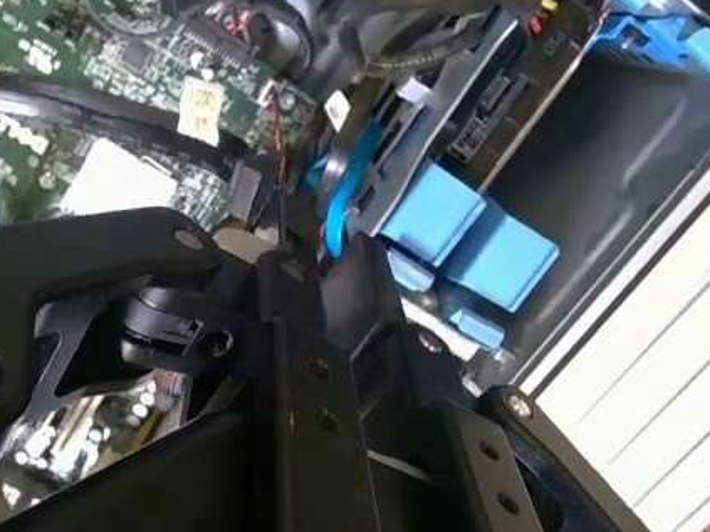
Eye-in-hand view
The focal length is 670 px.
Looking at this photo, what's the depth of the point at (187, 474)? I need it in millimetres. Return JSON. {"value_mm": 73}
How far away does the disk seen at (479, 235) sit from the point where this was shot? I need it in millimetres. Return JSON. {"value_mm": 218}
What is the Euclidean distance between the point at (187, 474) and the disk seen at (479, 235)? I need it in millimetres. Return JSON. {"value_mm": 160}
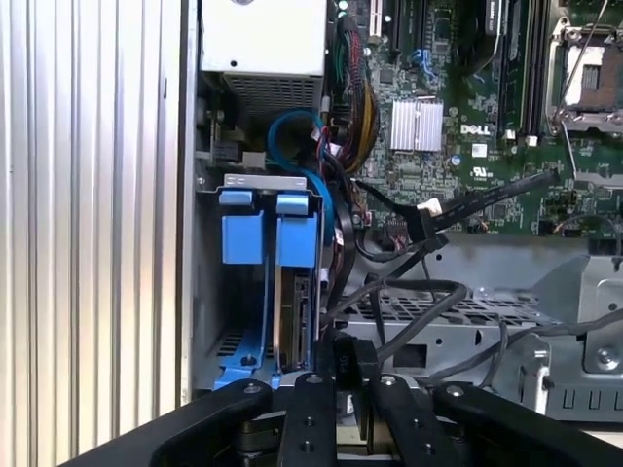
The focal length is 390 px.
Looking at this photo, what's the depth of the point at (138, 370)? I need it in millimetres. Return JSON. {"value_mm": 371}
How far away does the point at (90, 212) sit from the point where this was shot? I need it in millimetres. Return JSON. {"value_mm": 358}
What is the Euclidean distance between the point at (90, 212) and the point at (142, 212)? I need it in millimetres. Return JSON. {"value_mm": 49}
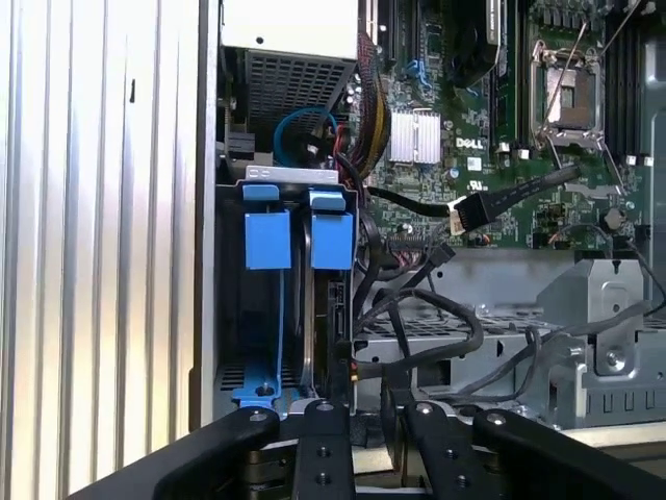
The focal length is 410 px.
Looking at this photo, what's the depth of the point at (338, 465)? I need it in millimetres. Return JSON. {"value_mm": 87}
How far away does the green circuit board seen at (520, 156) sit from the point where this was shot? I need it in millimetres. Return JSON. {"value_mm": 350}
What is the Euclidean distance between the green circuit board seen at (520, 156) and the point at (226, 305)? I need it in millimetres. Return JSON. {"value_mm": 277}
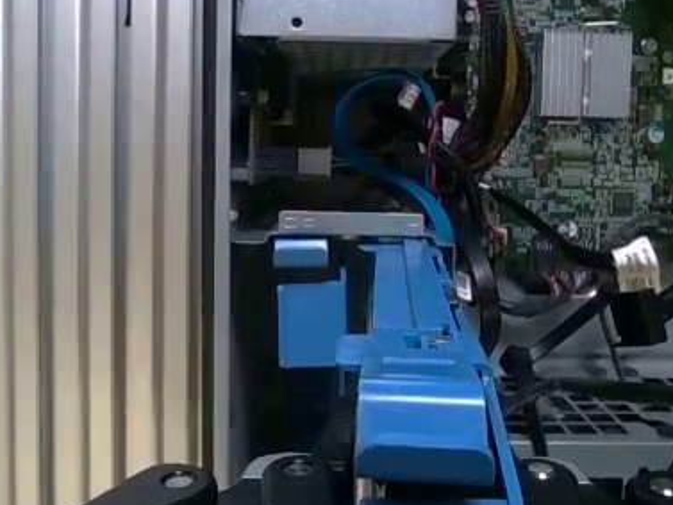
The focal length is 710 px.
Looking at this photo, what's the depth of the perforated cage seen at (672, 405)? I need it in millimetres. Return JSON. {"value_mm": 313}
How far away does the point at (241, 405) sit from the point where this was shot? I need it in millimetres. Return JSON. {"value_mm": 251}
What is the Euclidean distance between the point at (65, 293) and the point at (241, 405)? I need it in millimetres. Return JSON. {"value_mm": 167}
